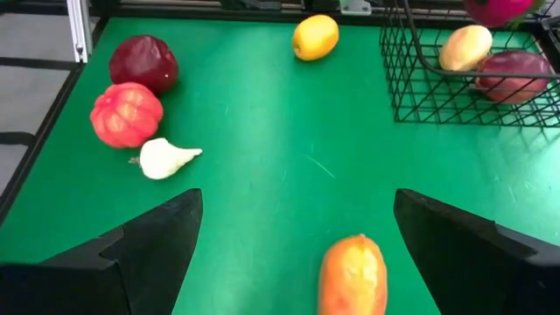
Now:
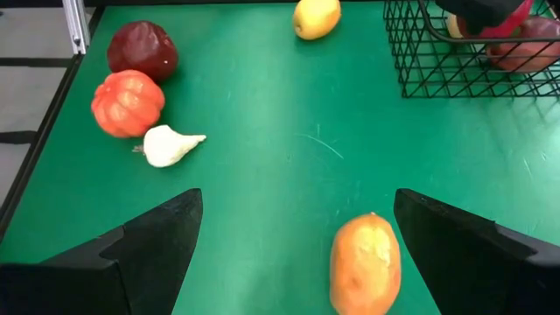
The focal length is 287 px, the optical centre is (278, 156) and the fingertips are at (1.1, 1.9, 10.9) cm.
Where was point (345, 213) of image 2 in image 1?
[335, 232]
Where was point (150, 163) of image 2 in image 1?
[145, 174]
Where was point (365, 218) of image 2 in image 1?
[354, 239]
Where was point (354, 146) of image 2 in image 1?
[347, 166]
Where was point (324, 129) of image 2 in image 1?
[318, 148]
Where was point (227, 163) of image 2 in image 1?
[222, 177]
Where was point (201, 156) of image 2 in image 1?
[197, 169]
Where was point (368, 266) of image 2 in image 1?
[355, 288]
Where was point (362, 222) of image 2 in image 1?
[351, 243]
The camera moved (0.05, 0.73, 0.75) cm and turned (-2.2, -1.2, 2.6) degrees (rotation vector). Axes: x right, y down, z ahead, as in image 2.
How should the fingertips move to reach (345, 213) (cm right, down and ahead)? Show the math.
Match in image 1: (335, 232)
Lens distortion: small
With the camera's turn undone = (335, 232) rotated by (2.2, 1.2, -2.6) degrees = (344, 218)
Shift in y = 218 - 213 = 5 px, too small to triangulate
Depth ~ 30.9 cm
Right of the camera = (x - centre x) * depth / focal length = (345 - 278) * 30.9 / 287 = 7.2 cm
Down from the camera = (y - centre y) * depth / focal length = (213 - 156) * 30.9 / 287 = 6.1 cm
From the fingertips = (right, down, depth) - fingertips = (7.2, 6.1, 30.9) - (1.1, 1.9, 10.9) = (6.1, 4.2, 20.0) cm
Is that point where the fingertips would close? no
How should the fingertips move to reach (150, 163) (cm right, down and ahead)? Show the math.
Match in image 1: (145, 174)
Lens distortion: small
With the camera's turn undone = (145, 174) rotated by (2.2, 1.2, -2.6) degrees = (153, 169)
Shift in y = 169 - 163 = 6 px, too small to triangulate
Depth ~ 31.7 cm
Right of the camera ~ -14.3 cm
Down from the camera ~ 0.8 cm
From the fingertips = (right, down, depth) - fingertips = (-14.3, 0.8, 31.7) - (1.1, 1.9, 10.9) = (-15.4, -1.1, 20.8) cm
Is that point where the fingertips would close? no
